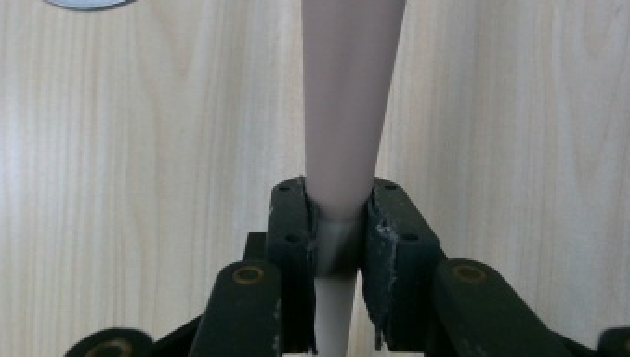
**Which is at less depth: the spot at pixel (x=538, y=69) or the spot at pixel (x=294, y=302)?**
the spot at pixel (x=294, y=302)

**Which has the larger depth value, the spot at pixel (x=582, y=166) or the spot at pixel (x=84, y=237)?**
the spot at pixel (x=84, y=237)

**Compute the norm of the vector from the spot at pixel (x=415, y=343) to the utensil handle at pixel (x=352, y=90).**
5.2 cm

